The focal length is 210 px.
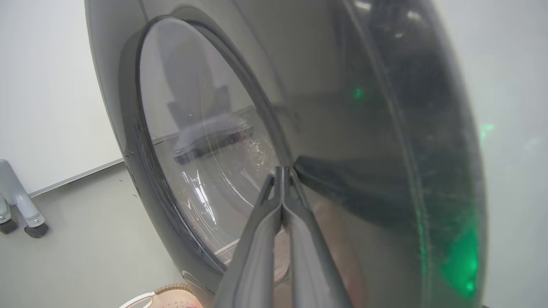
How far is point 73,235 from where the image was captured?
707 millimetres

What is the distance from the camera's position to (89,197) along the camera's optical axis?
891 millimetres

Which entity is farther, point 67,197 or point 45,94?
point 67,197

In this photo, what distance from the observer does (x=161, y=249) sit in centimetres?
66.9

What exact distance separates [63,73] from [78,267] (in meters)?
0.679

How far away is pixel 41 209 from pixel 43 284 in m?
0.434

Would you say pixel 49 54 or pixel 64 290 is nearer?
pixel 64 290

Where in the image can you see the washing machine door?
[343, 128]

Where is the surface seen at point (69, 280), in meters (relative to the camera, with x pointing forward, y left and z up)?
(0.564, 0.576, -0.328)

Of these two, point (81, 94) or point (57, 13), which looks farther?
point (81, 94)

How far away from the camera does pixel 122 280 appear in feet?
1.887

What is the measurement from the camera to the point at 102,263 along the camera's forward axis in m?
0.618

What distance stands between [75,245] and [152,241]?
250 mm

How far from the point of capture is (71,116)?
0.805 meters

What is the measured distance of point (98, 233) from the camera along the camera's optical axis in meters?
0.722

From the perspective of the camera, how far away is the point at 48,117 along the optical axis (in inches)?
29.52

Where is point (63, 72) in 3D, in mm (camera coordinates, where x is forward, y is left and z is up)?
(733, 760, 335)

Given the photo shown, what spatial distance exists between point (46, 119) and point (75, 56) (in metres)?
0.258
